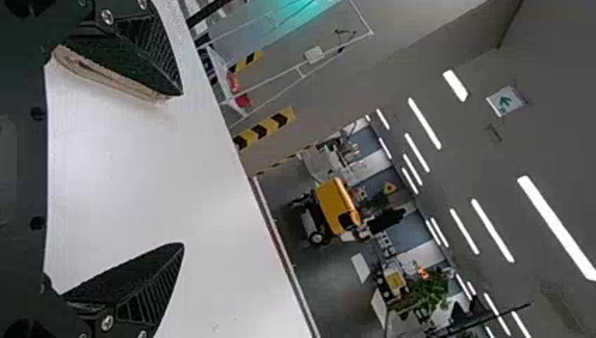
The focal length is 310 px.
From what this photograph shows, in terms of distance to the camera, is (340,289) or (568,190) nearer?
(568,190)

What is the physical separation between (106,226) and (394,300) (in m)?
8.79

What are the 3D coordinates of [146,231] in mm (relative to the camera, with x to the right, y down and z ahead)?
(-195, 80, 381)

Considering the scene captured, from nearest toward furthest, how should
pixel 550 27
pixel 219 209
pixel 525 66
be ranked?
pixel 219 209 < pixel 550 27 < pixel 525 66

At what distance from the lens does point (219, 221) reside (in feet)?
1.82

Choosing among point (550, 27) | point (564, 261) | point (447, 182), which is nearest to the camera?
point (550, 27)

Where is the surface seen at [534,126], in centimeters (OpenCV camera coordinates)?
(223.8, -40.1, 291.3)

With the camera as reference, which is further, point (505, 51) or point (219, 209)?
point (505, 51)

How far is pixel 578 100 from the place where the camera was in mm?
2272

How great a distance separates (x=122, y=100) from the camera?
47.2 cm

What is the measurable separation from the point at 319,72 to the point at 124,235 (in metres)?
2.23

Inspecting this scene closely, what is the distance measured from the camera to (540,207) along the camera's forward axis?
346.5 centimetres

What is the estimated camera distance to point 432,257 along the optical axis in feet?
38.50

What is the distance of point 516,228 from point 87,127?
18.432 ft

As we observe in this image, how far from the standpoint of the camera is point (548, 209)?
3360 millimetres

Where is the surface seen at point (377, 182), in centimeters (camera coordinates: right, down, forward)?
(272.2, 53.2, 1111.7)

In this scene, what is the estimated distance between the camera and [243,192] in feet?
2.34

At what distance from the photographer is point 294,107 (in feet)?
7.91

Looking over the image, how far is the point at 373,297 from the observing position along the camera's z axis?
6.64 metres

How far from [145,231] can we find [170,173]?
0.13 metres

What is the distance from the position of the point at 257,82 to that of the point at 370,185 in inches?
362.39

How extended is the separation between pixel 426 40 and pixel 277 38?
1199 millimetres
